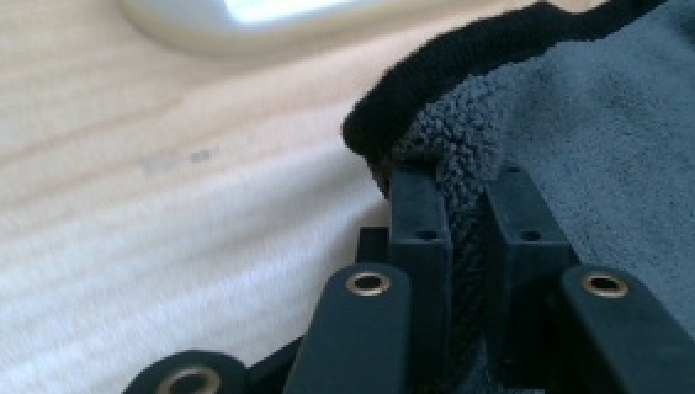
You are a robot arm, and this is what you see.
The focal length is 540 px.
**Question:** Does the surface at (129,365) appear closer to the camera than the surface at (171,185) in this picture? (yes/no)
**Answer:** Yes

**Question:** Please report the distance between the lens and the grey cloth at pixel (669,195). [m] Digits only.
**Answer:** 0.128

**Question:** Depth of the surface at (622,166) from the viewer in m? Digits only.
**Answer:** 0.124

**Question:** Find the depth of the surface at (624,215). [m] Digits only.
**Answer:** 0.118

**Question:** What's the distance to the surface at (245,153) from the camera position in m? Digits only.
**Answer:** 0.150

**Question:** Camera-to-surface at (592,3) range in m? Digits only.
**Answer:** 0.222

**Question:** Say the depth of the surface at (462,360). [m] Digits only.
**Answer:** 0.090

**Question:** In the actual world, the grey cloth at pixel (669,195) is how far from the surface at (245,153) in m? Digits only.
**Answer:** 0.112

